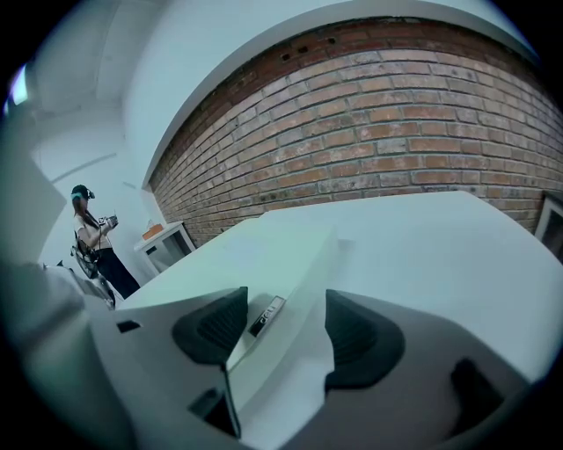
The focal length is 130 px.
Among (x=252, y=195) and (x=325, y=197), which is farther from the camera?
(x=252, y=195)

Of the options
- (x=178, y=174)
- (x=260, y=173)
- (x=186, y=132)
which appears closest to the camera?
(x=260, y=173)

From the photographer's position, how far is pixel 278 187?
2.101 feet

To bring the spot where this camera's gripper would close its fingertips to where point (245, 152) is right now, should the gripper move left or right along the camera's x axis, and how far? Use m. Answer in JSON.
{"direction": "left", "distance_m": 0.181}

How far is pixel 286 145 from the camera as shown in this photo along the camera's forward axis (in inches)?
20.62

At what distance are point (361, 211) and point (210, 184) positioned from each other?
3.026ft

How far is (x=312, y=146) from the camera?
0.48m

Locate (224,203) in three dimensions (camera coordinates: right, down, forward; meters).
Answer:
(-0.401, -0.151, 0.873)

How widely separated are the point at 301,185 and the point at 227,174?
465 millimetres

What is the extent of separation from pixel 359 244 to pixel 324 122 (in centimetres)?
46.6

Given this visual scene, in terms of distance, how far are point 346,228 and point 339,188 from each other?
0.28 meters

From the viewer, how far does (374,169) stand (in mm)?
421

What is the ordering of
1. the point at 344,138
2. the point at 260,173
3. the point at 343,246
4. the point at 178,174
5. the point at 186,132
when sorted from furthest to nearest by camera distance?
1. the point at 178,174
2. the point at 186,132
3. the point at 260,173
4. the point at 344,138
5. the point at 343,246

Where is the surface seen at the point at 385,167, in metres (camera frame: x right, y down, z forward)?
(0.387, -0.217, 0.399)

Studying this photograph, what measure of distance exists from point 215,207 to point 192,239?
84.5 cm

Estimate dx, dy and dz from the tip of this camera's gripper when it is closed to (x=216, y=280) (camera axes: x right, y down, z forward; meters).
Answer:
(-0.062, 0.005, 0.018)

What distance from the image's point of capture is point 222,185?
804 mm

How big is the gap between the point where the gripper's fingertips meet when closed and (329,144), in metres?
0.54

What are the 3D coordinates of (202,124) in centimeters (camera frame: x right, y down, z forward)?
(-49.9, -63.4, 63.8)

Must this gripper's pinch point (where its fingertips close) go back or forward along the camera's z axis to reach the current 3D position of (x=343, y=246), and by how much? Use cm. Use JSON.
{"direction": "forward", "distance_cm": 14.8}

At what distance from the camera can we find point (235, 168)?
27.37 inches

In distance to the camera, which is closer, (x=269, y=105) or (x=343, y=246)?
(x=343, y=246)

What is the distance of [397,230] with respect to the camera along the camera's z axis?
23.2 centimetres

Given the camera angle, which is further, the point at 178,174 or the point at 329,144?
the point at 178,174

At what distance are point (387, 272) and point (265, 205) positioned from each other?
64.5cm

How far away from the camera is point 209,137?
666 mm

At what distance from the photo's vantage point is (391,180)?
1.346 ft
